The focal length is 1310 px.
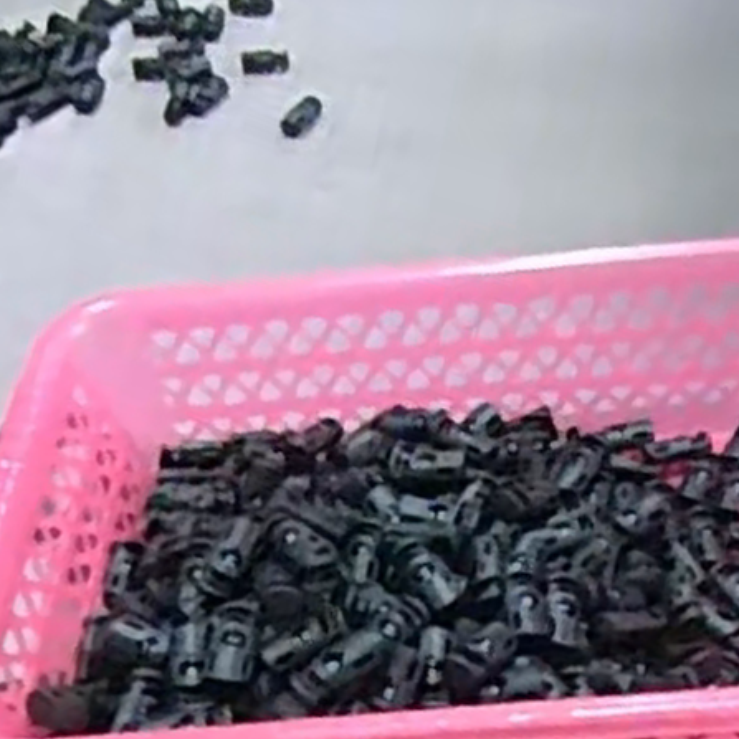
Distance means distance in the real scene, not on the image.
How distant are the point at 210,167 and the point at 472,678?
40.9 centimetres

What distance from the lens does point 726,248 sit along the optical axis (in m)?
0.478

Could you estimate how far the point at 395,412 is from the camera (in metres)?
0.513

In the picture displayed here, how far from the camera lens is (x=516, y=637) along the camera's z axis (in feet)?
1.319

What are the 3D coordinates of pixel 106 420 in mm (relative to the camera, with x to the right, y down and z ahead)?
(-103, 21, 522)

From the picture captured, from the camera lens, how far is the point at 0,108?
795 mm

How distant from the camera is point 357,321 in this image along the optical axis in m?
0.513

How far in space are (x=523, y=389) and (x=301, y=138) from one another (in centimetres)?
26.7

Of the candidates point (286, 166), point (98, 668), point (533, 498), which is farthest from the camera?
point (286, 166)

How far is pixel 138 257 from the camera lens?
26.93 inches

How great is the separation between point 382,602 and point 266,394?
141mm

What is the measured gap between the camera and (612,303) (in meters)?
0.500

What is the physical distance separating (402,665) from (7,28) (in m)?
0.607

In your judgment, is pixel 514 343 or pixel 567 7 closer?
pixel 514 343

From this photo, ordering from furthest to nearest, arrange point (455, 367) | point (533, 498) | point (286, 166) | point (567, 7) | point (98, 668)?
point (567, 7) → point (286, 166) → point (455, 367) → point (533, 498) → point (98, 668)

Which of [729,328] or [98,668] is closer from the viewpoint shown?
[98,668]

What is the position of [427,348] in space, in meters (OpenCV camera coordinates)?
(0.023, -0.008, 0.515)

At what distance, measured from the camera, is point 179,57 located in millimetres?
790

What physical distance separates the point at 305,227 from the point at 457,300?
200mm

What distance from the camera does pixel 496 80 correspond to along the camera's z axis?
2.475 ft

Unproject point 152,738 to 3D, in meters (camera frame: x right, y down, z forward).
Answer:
(-0.061, 0.104, 0.366)

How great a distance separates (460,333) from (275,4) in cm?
39.3
